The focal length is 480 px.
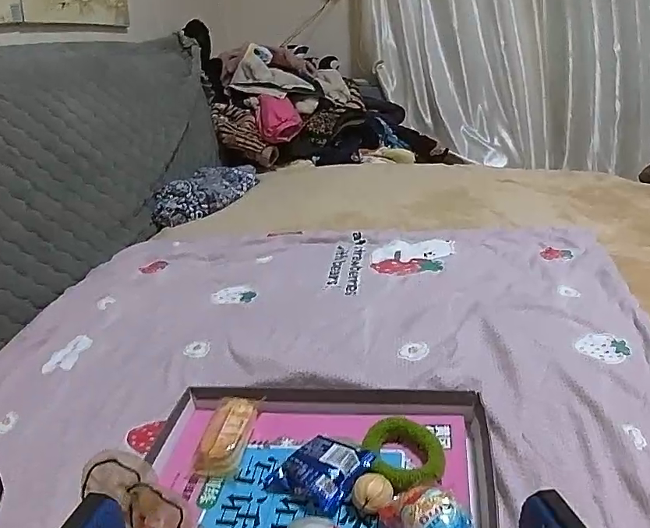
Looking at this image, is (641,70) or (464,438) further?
(641,70)

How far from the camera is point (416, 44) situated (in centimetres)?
227.0

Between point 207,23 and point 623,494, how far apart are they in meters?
2.570

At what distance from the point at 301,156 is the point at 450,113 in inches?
36.41

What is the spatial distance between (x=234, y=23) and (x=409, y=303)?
242.0 cm

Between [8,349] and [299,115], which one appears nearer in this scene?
[8,349]

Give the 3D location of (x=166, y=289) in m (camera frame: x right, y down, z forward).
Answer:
(-0.266, 0.037, 0.777)

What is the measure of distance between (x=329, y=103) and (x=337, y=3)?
938mm

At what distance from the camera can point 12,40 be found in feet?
3.384

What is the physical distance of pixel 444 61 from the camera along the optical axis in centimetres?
226.1

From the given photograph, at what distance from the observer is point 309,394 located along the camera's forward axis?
0.465 meters

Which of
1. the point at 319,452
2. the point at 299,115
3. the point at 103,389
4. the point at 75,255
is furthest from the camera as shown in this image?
the point at 299,115

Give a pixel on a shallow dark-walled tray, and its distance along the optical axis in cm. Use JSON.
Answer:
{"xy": [490, 515], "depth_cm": 31.1}

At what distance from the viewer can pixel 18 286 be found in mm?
800

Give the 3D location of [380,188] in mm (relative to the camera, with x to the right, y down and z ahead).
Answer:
(151, -209, 1304)

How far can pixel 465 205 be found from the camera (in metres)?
1.117

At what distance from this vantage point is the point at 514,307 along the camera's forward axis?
60.8 centimetres

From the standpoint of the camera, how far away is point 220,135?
176.9 centimetres
